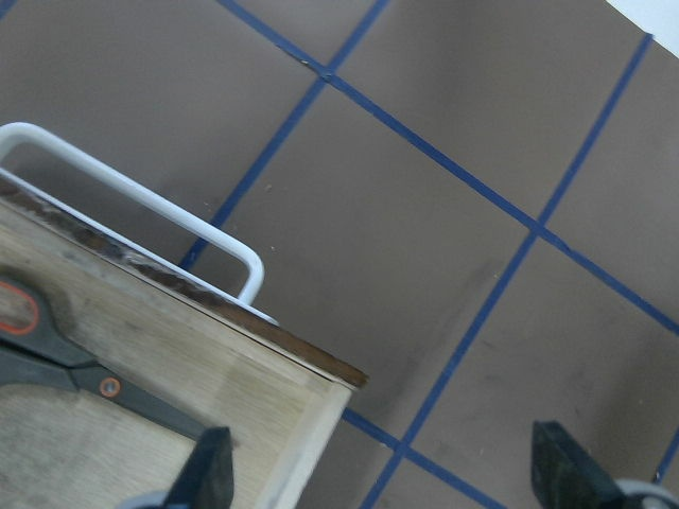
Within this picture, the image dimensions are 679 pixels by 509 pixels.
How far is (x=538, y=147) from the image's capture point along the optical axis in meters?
0.468

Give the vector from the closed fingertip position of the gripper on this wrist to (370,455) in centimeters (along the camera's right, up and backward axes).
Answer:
(1.4, -11.5, -26.7)

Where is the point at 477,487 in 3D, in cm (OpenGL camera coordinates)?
(12.3, -20.7, -44.2)

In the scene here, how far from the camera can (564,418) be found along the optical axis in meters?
0.459

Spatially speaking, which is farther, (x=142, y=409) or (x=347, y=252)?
(x=347, y=252)

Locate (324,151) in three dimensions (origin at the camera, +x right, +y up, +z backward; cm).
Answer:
(-1.5, 9.3, -43.4)

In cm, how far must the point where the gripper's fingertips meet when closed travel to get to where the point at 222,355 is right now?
17.1

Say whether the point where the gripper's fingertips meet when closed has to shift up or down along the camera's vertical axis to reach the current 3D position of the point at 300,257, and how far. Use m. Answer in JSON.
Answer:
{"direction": "up", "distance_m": 0.057}

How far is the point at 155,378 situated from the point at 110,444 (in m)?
0.044

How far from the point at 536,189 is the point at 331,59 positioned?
22.5 centimetres

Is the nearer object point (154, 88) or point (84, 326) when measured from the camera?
point (84, 326)

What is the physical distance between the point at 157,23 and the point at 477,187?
314 mm

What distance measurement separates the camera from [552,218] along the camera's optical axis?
467 mm

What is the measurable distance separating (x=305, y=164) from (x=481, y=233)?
0.566ft

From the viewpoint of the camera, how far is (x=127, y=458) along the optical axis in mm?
287

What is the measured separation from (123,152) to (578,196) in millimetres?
414

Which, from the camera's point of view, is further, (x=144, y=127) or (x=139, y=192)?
(x=144, y=127)

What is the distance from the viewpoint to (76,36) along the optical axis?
15.96 inches

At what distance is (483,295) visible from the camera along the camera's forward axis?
45.2cm

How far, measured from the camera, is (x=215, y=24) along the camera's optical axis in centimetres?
42.4

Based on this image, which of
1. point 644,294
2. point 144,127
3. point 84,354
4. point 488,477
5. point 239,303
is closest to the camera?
point 239,303

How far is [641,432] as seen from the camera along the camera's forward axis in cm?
47.1

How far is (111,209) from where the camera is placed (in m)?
0.404

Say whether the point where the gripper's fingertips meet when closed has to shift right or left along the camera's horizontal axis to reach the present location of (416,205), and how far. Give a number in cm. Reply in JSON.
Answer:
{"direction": "right", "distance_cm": 5.6}

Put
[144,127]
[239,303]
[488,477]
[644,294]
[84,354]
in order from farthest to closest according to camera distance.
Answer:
[644,294] > [488,477] > [144,127] > [84,354] > [239,303]

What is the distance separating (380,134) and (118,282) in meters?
0.267

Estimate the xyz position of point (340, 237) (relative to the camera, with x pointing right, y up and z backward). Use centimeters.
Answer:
(-0.1, 1.7, -43.3)
